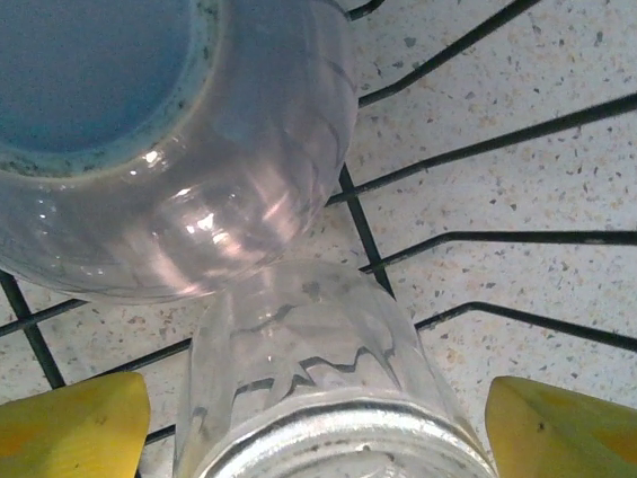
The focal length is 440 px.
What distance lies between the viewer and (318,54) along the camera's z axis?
0.276 ft

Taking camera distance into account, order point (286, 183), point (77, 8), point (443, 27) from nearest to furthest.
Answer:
point (77, 8), point (286, 183), point (443, 27)

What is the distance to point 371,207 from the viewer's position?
0.536 ft

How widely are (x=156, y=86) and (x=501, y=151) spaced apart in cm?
13.6

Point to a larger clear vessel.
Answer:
(230, 160)

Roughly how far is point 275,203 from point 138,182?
27mm

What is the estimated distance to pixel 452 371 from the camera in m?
0.173

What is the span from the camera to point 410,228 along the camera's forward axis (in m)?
0.166

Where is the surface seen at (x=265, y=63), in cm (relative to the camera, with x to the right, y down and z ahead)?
(-0.9, -3.0, 7.4)

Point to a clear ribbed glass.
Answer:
(309, 352)

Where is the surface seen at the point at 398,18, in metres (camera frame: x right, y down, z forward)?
(0.029, -0.079, 0.157)

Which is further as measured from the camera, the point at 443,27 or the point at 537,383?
the point at 443,27

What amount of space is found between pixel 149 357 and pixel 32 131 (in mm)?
114

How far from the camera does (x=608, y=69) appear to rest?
0.166 metres

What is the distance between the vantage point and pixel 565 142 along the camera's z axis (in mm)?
167

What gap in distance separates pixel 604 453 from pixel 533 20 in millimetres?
153

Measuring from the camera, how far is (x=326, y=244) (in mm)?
163

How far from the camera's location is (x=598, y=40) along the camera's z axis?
16.4 centimetres

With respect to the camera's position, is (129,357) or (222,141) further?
(129,357)
